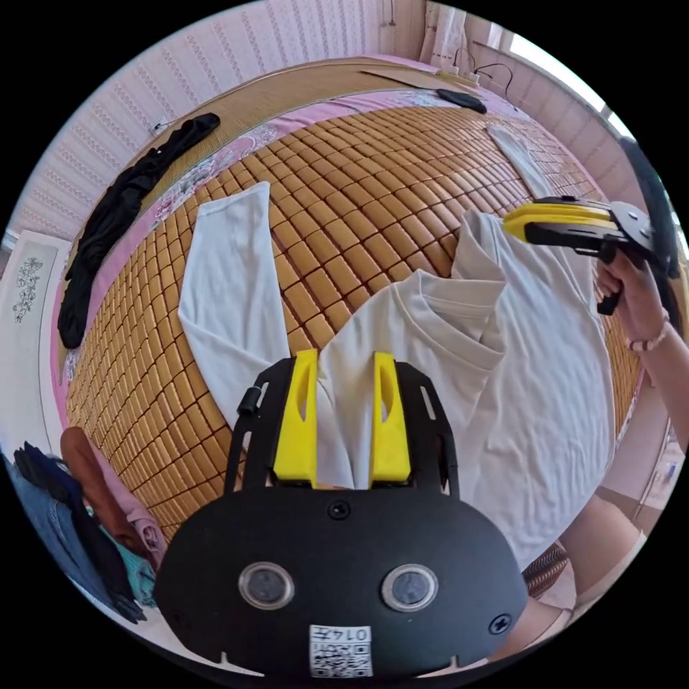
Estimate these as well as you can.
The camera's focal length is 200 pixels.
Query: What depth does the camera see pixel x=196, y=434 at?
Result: 17.6cm.
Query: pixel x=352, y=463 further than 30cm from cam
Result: No.
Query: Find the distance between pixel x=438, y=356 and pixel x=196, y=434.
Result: 26.3cm.
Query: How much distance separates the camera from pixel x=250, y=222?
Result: 19.6cm.
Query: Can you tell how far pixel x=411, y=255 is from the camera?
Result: 18.7cm.
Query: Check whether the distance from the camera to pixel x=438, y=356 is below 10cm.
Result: No.
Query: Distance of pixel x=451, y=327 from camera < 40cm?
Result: Yes.
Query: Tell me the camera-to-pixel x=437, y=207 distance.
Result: 19.2cm.
